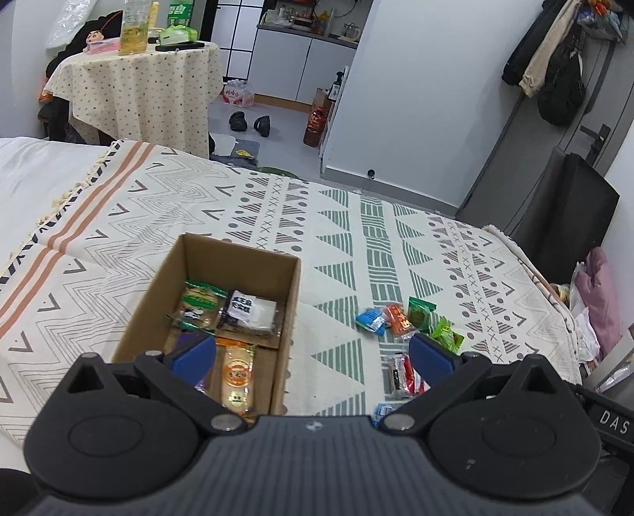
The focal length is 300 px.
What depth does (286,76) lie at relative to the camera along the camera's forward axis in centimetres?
222.3

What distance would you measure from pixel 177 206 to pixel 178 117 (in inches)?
15.43

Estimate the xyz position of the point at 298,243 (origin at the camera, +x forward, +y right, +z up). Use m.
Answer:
(0.516, -0.026, 0.038)

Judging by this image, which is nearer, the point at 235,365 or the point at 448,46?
the point at 235,365

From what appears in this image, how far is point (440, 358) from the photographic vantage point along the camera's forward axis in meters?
0.101

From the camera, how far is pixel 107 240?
414 mm

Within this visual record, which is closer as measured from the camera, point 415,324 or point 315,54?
point 415,324

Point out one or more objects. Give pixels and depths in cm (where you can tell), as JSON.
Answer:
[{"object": "green packet", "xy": [200, 304], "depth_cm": 34.2}, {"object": "orange packet", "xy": [237, 375], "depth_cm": 28.6}, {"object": "black-and-white packet", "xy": [252, 312], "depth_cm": 34.7}, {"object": "dark chair", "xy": [567, 206]}, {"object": "open cardboard box", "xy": [291, 314], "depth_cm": 28.2}, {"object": "blue packet", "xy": [371, 320], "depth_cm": 40.6}]

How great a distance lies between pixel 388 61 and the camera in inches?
47.07

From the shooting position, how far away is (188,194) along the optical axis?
55.3 centimetres

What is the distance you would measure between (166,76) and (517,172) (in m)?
1.576

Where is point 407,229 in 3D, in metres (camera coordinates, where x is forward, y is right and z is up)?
(0.637, 0.213, 0.079)

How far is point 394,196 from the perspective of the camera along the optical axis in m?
1.676

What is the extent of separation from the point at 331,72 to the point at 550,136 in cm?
188.4

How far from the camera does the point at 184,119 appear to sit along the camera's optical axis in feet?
2.386

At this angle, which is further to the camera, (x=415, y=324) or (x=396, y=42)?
(x=396, y=42)

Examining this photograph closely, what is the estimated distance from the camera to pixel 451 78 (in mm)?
1186

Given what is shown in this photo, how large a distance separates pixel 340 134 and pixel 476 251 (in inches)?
45.52
